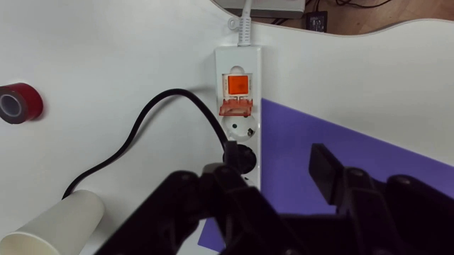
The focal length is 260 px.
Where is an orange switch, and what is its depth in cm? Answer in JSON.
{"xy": [238, 81], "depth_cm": 27.5}
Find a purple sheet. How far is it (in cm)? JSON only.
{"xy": [293, 129], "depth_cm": 32.9}
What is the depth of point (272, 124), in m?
0.33
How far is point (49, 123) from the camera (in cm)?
36.8
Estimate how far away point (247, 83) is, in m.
0.28
